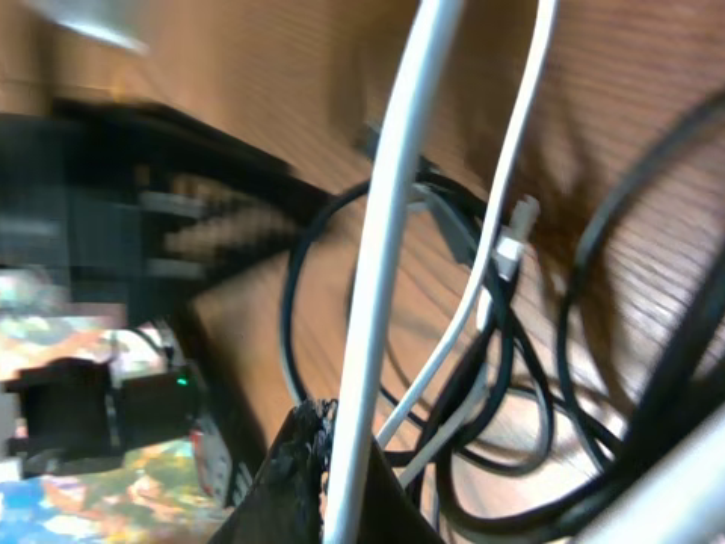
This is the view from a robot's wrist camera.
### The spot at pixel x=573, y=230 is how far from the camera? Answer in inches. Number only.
6.6

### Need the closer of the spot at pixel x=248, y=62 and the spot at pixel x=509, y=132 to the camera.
spot at pixel x=509, y=132

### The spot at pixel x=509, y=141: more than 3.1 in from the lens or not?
yes

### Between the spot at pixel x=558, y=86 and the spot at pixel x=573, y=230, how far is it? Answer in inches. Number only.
1.9

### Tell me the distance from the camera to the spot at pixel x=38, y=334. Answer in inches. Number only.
36.5

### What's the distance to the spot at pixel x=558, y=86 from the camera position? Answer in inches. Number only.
6.6

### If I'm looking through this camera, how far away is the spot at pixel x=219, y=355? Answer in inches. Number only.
17.7

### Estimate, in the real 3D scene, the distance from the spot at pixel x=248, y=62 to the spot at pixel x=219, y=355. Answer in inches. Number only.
10.1

